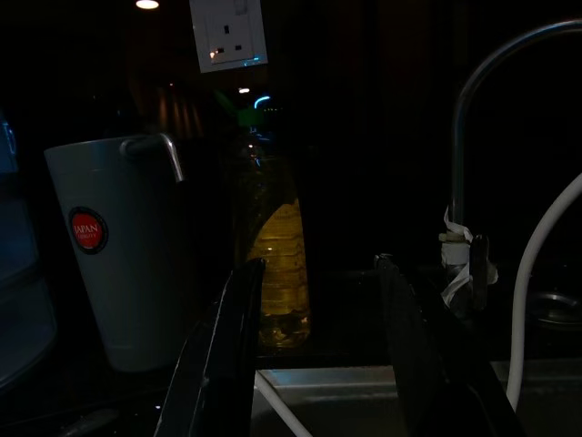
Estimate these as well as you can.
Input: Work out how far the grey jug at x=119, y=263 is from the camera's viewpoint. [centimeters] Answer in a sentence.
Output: The range from the camera to the grey jug at x=119, y=263 is 34.9 centimeters.
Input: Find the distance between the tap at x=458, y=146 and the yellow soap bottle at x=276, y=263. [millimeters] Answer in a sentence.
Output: Taking depth into account, the tap at x=458, y=146 and the yellow soap bottle at x=276, y=263 are 226 millimeters apart.
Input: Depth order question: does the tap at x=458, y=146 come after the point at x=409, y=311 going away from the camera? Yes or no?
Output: Yes.
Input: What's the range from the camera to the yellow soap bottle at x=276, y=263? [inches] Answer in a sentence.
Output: From the lens, the yellow soap bottle at x=276, y=263 is about 16.0 inches away.
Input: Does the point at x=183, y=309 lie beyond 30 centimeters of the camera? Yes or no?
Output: Yes.
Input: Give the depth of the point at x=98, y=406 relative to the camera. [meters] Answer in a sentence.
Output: From where the picture was taken, the point at x=98, y=406 is about 0.337 meters away.
